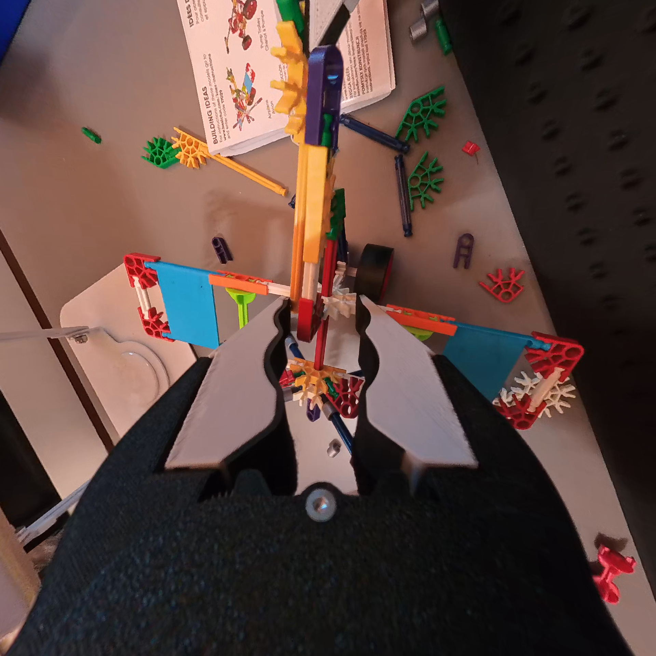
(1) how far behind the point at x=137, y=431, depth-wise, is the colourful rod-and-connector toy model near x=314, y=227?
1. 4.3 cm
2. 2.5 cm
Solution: 1.
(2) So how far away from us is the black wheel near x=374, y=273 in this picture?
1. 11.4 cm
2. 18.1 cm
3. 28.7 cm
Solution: 2.
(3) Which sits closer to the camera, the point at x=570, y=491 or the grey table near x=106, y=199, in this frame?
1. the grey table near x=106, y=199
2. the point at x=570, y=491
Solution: 2.
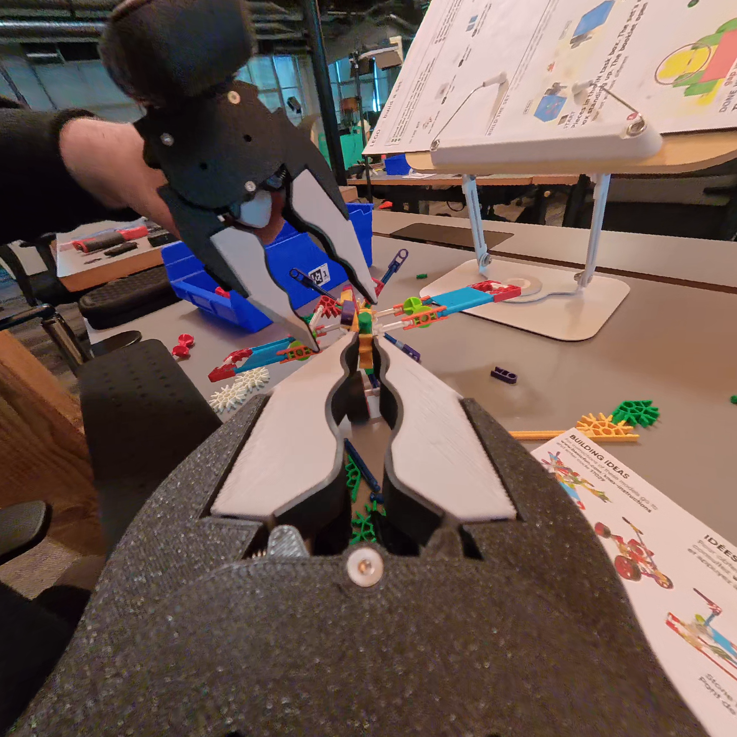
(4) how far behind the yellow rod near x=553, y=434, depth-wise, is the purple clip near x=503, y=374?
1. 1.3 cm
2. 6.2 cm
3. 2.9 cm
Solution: 2.
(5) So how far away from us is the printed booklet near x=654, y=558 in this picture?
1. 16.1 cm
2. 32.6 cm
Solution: 1.
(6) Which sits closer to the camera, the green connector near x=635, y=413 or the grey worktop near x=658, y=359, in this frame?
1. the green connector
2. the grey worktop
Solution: 1.
